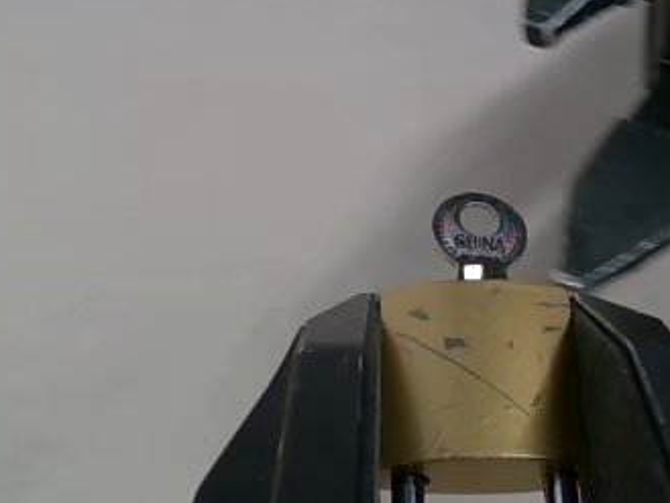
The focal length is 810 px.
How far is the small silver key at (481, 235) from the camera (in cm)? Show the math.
Physical size ≈ 1.3 cm
Opposite edges: (434, 235), (526, 235)
Size in the image = 526 − 434 = 92 px
Distance from the camera = focal length × physical size ÷ size in the image = 810 × 1.3 ÷ 92 = 11.4 cm
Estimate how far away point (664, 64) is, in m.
0.16
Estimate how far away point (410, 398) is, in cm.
9.0
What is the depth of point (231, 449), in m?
0.07
